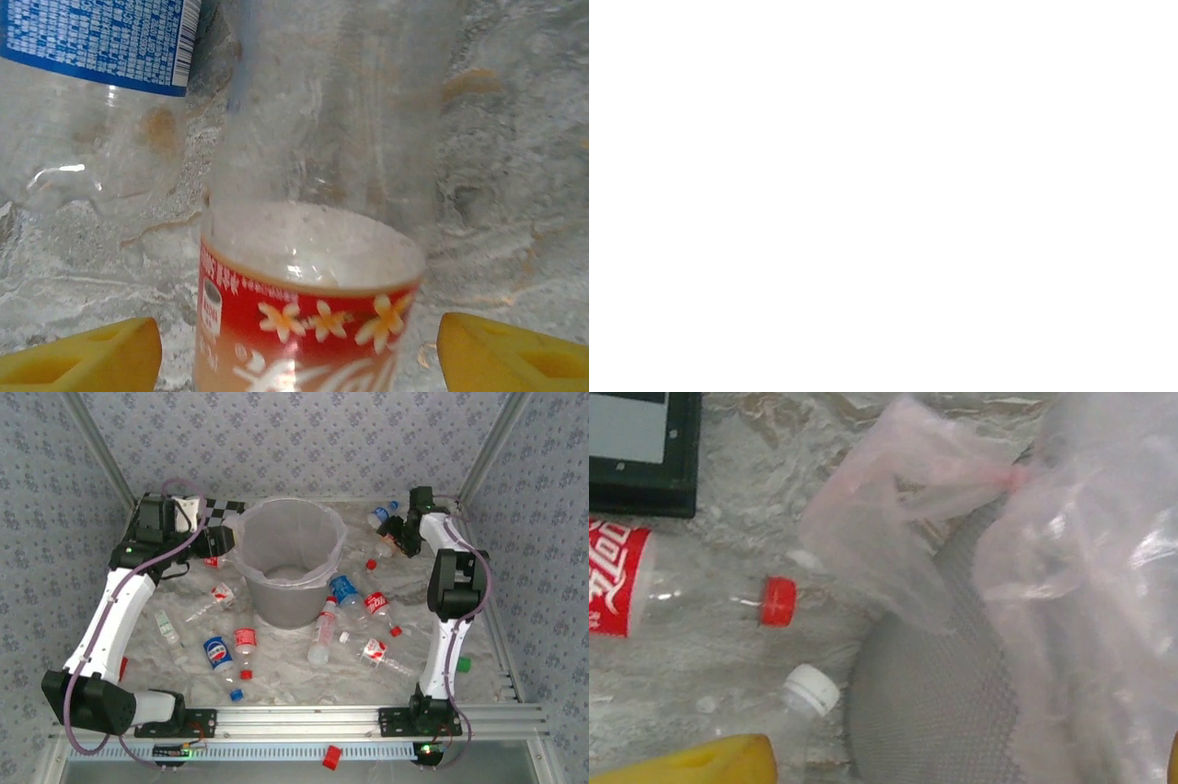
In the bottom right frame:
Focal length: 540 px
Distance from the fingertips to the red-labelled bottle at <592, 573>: 255mm.
